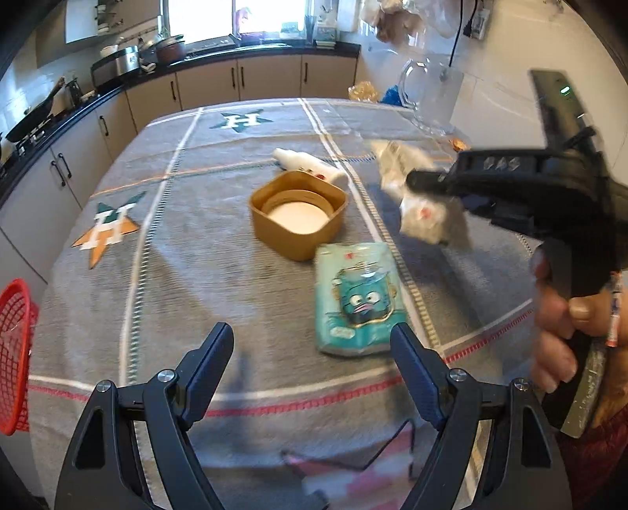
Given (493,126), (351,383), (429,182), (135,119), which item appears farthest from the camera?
(135,119)

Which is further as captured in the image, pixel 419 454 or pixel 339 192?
pixel 339 192

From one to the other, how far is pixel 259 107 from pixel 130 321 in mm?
425

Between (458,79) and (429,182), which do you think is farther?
(458,79)

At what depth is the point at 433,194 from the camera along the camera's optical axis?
157 mm

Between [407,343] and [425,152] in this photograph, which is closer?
[407,343]

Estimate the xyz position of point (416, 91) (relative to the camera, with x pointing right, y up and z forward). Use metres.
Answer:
(0.214, 0.349, 0.371)

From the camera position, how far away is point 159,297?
149mm

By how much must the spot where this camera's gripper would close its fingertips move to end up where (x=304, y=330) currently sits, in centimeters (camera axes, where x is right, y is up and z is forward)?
(-0.5, -0.9, 1.5)

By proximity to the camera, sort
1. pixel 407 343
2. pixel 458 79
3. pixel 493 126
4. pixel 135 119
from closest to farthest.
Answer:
pixel 407 343 < pixel 458 79 < pixel 493 126 < pixel 135 119

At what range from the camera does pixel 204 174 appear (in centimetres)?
24.1

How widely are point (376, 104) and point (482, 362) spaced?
54.2cm

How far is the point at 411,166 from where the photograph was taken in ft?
0.593

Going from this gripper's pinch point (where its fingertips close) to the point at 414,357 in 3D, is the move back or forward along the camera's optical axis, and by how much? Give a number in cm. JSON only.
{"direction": "back", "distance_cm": 4.4}

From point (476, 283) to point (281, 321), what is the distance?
167 millimetres

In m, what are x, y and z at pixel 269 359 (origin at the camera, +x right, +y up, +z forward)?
(-0.026, -0.059, 0.133)

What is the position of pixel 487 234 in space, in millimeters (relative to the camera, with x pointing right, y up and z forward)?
(196, 29, 217)

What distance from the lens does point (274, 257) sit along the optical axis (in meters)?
0.178

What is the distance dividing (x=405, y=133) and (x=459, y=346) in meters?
0.360

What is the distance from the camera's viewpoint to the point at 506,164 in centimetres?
8.2

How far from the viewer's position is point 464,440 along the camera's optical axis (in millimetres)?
42

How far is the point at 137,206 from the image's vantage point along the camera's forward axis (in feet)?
0.670

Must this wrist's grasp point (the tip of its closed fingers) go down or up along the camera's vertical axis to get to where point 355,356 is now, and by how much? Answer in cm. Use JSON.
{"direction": "down", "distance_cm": 2.4}

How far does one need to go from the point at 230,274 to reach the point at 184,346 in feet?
0.202

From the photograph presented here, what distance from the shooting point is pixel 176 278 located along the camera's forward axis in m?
0.159

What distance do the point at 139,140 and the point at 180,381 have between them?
1.458 ft

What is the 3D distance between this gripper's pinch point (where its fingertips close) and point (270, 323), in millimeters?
32
